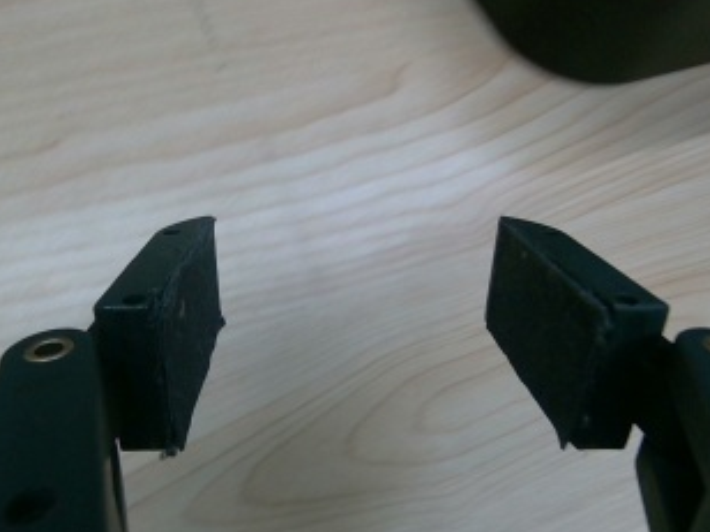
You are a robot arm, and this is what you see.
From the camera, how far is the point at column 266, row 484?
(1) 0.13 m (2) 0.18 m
(1)
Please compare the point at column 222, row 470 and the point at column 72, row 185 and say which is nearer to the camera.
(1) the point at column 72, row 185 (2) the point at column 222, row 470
(2)
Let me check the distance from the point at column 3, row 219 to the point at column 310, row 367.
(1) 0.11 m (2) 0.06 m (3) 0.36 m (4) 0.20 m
(1)
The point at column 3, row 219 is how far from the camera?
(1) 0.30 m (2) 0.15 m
(2)
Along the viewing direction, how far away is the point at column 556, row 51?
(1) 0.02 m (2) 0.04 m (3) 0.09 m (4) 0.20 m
(4)
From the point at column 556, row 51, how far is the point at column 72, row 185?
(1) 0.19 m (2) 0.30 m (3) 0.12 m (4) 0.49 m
(1)
